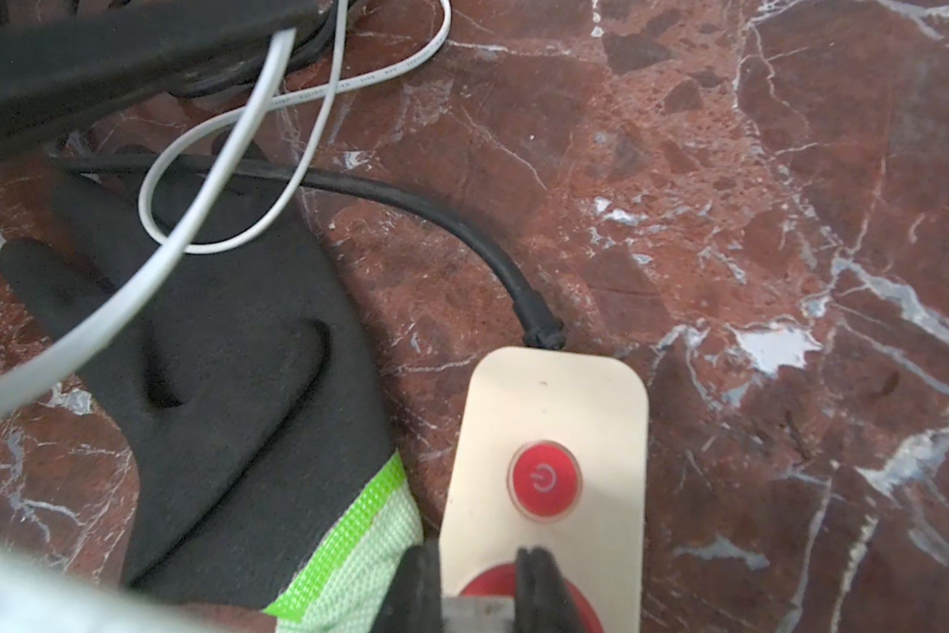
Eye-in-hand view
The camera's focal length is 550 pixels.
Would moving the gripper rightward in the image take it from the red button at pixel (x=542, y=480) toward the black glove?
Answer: no
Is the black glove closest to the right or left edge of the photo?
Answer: left
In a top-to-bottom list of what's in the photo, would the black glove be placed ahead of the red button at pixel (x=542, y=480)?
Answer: yes
